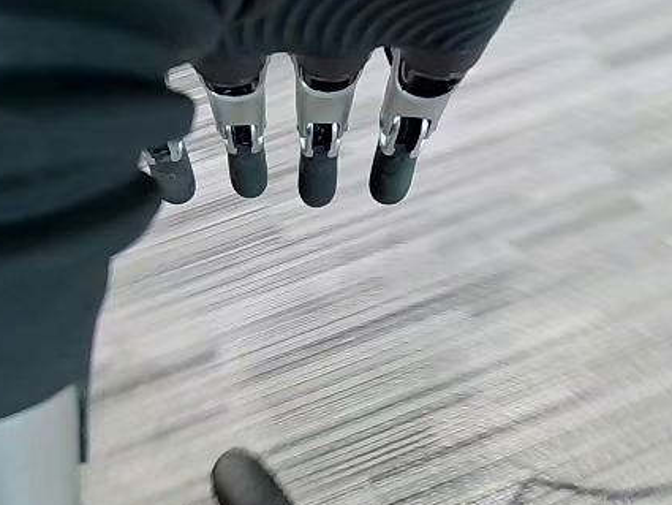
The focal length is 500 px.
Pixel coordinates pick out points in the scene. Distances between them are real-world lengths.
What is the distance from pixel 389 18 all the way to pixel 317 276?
1.818 ft

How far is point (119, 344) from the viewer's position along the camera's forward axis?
0.607 meters

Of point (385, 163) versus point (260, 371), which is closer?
point (385, 163)

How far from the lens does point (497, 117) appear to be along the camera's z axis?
72.4 cm

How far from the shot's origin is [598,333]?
23.30 inches

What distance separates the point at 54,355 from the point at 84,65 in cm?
4.0

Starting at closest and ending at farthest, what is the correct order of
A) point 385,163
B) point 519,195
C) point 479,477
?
1. point 385,163
2. point 479,477
3. point 519,195

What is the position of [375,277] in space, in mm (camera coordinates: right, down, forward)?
(47, 33, 631)

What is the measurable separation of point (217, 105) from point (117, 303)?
0.555 m

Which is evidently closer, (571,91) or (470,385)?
(470,385)

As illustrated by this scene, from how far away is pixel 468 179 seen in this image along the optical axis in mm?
684

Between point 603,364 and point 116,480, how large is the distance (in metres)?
0.556

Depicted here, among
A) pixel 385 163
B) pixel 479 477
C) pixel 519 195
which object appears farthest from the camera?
pixel 519 195

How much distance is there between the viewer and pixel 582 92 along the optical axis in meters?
0.737

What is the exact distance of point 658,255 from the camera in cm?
62.8

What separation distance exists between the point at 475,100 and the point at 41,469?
0.749m

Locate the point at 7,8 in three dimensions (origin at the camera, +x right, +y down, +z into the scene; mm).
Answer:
(-30, -22, 44)

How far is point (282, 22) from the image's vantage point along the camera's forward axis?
0.275ft

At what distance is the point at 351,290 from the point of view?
0.626m

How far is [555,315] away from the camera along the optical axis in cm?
60.2

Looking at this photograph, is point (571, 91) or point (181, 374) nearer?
point (181, 374)

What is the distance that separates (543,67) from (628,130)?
145 mm

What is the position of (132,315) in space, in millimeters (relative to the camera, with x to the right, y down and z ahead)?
(-265, 83, 622)
